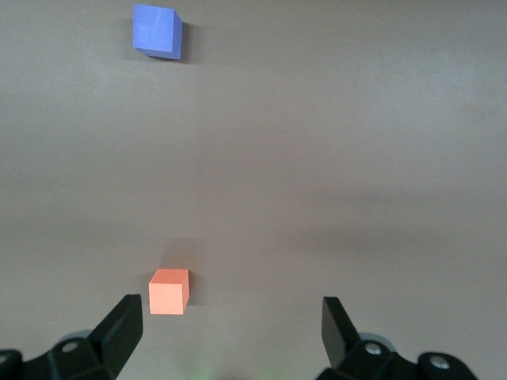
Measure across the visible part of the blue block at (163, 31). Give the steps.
Actual size ~ 7.5 cm
Endpoints: (133, 30), (182, 33)
Size in pixels = sqrt((182 - 133)**2 + (33 - 30)**2) = 49 px
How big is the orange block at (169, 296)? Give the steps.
Actual size ~ 8.1 cm
Endpoints: (169, 269), (169, 313)
Size in pixels = 313 - 269 = 44 px
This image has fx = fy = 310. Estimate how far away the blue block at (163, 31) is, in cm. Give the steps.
Depth = focal length * actual size / size in pixels = 310 * 7.5 / 49 = 47.4 cm
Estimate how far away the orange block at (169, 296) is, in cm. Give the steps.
Depth = focal length * actual size / size in pixels = 310 * 8.1 / 44 = 57.1 cm
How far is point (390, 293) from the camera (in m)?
0.627
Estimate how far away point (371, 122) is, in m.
0.551
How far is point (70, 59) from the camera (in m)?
0.513
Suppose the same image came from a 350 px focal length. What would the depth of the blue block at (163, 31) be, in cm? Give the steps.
Depth = focal length * actual size / size in pixels = 350 * 7.5 / 49 = 53.6 cm
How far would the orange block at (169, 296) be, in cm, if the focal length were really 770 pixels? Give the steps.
Depth = focal length * actual size / size in pixels = 770 * 8.1 / 44 = 141.8 cm
